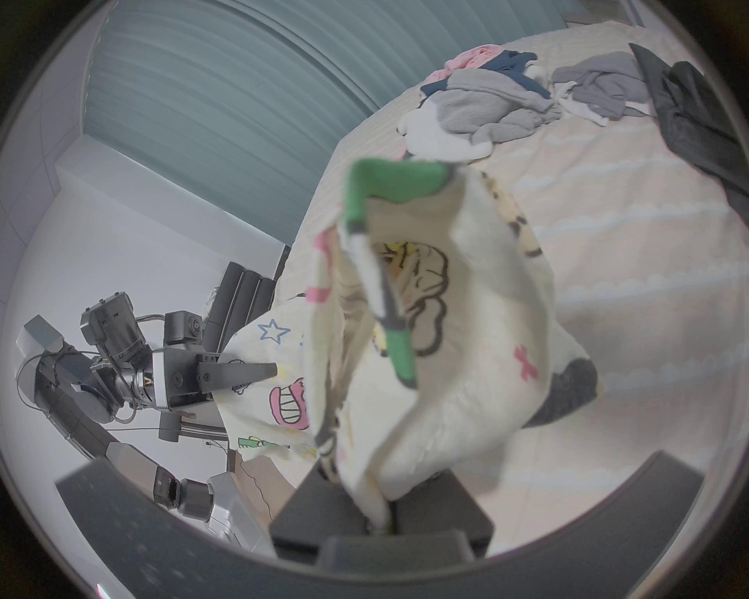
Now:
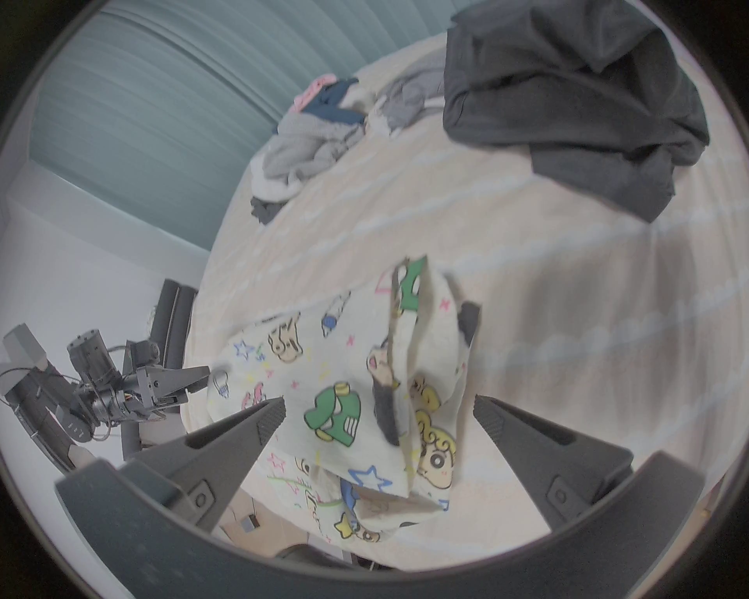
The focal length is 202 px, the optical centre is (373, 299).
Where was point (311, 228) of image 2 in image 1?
[549, 197]
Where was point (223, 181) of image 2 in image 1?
[303, 168]
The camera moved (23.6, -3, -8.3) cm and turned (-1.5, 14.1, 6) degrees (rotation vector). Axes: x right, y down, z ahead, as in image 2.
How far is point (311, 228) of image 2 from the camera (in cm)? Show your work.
Match in image 1: (549, 197)
Lens distortion: too large to triangulate
Estimated depth ≈ 29.3 cm
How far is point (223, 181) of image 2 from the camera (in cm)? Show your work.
Match in image 1: (303, 168)
Lens distortion: too large to triangulate
Estimated depth ≈ 124.8 cm
